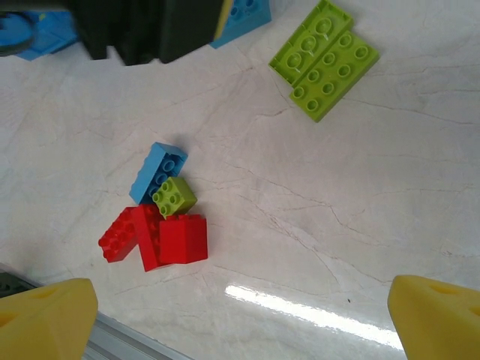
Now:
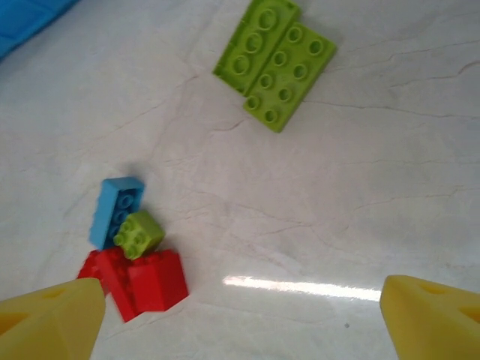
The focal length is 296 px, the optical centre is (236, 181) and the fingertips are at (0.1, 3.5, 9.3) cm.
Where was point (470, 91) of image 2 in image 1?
out of view
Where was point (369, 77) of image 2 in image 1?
[403, 84]
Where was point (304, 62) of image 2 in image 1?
[349, 63]
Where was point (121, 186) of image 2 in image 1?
[167, 150]
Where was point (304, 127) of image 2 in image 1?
[339, 119]
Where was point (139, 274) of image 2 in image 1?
[170, 228]
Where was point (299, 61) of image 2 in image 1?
[345, 62]
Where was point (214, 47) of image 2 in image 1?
[273, 45]
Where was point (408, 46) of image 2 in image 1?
[441, 61]
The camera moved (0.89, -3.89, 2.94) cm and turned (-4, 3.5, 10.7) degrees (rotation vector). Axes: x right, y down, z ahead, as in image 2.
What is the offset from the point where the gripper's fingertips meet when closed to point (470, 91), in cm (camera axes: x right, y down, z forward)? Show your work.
In image 1: out of view, so can't triangulate
Depth by eye ≈ 15.2 cm
Right of the camera ≈ 12.2 cm
Down from the camera ≈ -4.6 cm
Offset = (right, down, depth) − fingertips = (12.2, -4.6, 15.2) − (0.1, 3.5, 9.3) = (12.1, -8.1, 5.9) cm
Between the fingers? no
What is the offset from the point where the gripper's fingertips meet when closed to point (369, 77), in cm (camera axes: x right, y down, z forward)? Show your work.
In image 1: (403, 84)
Lens distortion: small
Without the rotation = (403, 84) rotated by (4, -3.5, -10.7) degrees = (362, 36)
Shift in y = 36 − 77 = -41 px
Pixels from centre = 36 − 181 = -145 px
Depth = (focal length × move down − pixels from centre × move ahead) ÷ shift = (296 × (-3.89) − (-145) × 2.94) ÷ (-41) = (-1151.44 − (-426.3)) ÷ (-41) = -725.14 ÷ (-41) = 17.7 cm
Right of the camera = (x − centre x) × depth ÷ focal length = (369 − 236) × 17.7 ÷ 296 = 8.0 cm
Down from the camera = (y − centre y) × depth ÷ focal length = (77 − 181) × 17.7 ÷ 296 = -6.2 cm
Offset = (right, down, depth) − fingertips = (8.0, -6.2, 17.7) − (0.1, 3.5, 9.3) = (7.9, -9.7, 8.4) cm
Between the fingers? no
